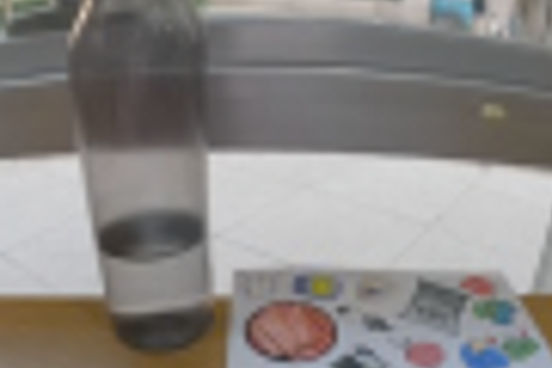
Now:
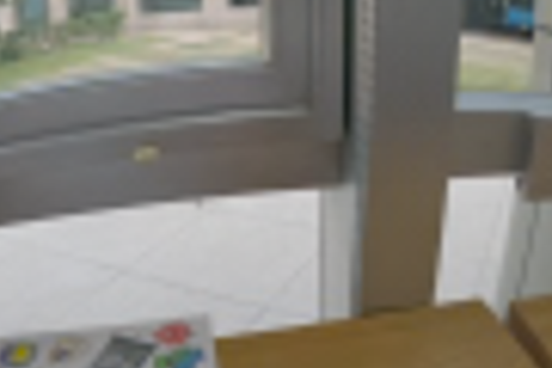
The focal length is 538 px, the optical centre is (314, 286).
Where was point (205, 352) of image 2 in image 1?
[515, 306]
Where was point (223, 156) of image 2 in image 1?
[537, 130]
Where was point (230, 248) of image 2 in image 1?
[328, 228]
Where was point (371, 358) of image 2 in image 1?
out of view
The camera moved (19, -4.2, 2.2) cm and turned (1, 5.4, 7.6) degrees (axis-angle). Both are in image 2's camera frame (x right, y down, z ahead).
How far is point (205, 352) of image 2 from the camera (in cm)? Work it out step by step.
In image 1: (515, 306)
Lens distortion: too large to triangulate
Depth by eye ≈ 36.9 cm
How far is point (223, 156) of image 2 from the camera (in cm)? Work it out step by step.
In image 1: (537, 130)
Lens distortion: too large to triangulate
Depth by eye ≈ 38.6 cm
